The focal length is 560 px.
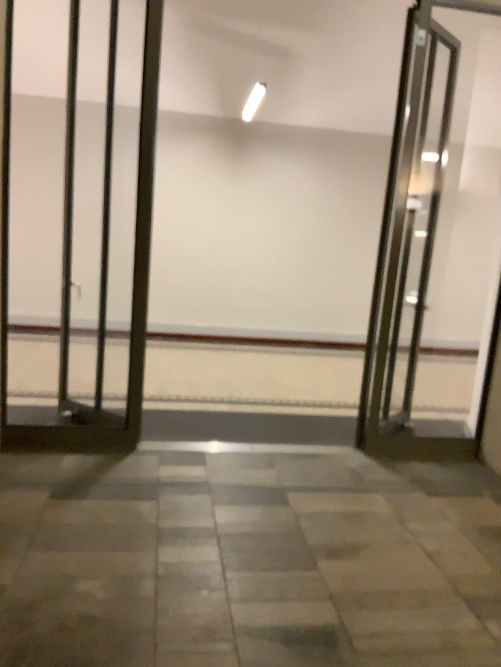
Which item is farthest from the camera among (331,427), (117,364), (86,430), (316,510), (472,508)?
(331,427)

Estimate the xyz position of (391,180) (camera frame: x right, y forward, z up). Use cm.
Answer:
(96, 381, 99)

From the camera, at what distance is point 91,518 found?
2.91m

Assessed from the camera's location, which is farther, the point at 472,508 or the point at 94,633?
the point at 472,508

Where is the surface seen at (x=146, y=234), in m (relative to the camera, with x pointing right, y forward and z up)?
(-0.67, 3.64, 0.59)

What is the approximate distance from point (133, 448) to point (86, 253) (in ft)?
4.48

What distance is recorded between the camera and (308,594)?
246cm

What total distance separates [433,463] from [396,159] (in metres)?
2.15

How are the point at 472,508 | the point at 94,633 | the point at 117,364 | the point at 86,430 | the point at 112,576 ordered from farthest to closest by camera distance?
the point at 117,364 > the point at 86,430 > the point at 472,508 > the point at 112,576 > the point at 94,633

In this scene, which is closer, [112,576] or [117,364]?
[112,576]

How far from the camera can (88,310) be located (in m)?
3.96

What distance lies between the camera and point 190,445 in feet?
13.2

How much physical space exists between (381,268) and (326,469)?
144 cm

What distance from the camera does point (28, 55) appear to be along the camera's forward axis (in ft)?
11.6

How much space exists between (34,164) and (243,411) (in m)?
2.45

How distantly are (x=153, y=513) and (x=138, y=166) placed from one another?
2.11m

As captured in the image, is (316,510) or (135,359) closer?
(316,510)

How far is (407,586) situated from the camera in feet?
8.52

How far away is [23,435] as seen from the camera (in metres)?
3.76

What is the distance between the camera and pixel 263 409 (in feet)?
15.8

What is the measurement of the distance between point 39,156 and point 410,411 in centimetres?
349

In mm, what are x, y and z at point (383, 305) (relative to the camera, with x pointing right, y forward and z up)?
(944, 3977, 150)

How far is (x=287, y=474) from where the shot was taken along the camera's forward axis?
3.68m
